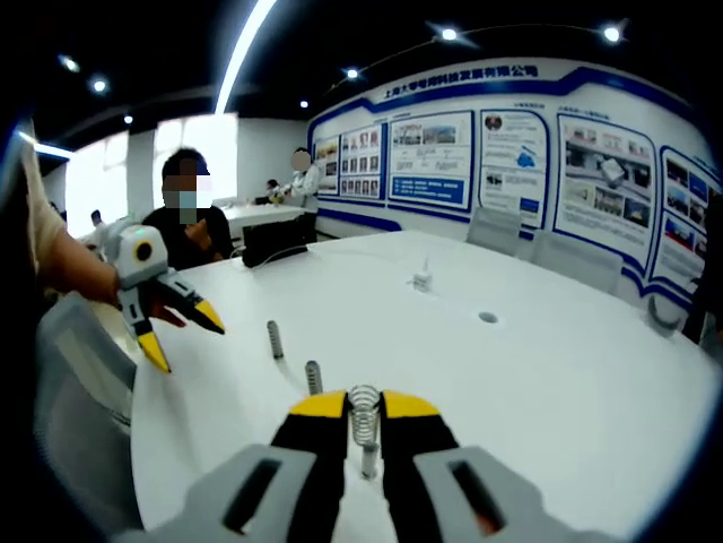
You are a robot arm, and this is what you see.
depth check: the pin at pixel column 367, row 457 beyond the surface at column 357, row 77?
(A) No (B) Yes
(A)
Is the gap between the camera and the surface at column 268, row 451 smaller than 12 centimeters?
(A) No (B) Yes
(B)
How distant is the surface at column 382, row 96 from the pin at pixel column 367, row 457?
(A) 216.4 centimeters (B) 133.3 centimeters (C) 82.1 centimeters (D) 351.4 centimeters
(D)
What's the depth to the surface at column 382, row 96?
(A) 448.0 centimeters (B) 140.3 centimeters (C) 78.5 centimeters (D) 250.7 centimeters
(D)
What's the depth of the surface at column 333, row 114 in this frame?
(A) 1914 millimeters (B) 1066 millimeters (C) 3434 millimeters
(C)
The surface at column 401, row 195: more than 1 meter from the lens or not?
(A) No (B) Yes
(B)
